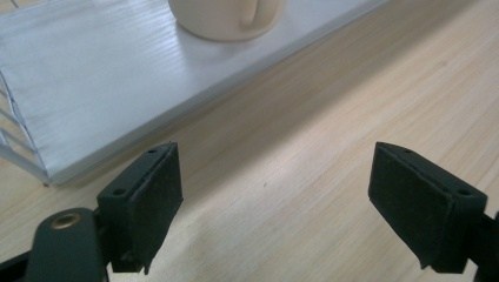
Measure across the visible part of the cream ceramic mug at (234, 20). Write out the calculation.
Physical size ≈ 7.3 cm
Opposite edges: (177, 20), (277, 20)
Size in pixels = 277 - 177 = 100 px
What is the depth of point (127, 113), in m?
0.14
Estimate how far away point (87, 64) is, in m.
0.16
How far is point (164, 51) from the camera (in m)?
0.17
